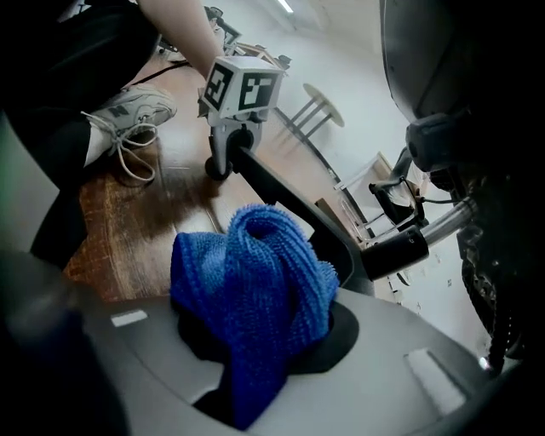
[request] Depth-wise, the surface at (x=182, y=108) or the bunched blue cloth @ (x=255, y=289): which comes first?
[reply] bunched blue cloth @ (x=255, y=289)
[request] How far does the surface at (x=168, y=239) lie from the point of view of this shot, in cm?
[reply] 15.4
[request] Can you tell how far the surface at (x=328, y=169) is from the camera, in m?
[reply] 2.272
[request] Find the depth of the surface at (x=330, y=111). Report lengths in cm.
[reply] 166.2
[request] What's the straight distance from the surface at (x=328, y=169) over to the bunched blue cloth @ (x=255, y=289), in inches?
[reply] 103.4
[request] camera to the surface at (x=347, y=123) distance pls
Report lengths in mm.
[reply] 1872
